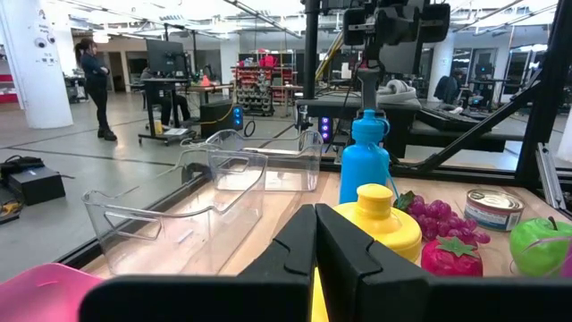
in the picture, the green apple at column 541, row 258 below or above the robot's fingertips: Below
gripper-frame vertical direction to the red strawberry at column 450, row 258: Down
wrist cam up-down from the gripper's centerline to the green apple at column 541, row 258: Down by 167 millimetres
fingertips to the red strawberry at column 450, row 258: 277 millimetres
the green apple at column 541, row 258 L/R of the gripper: Right
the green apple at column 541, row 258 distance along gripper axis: 186 millimetres
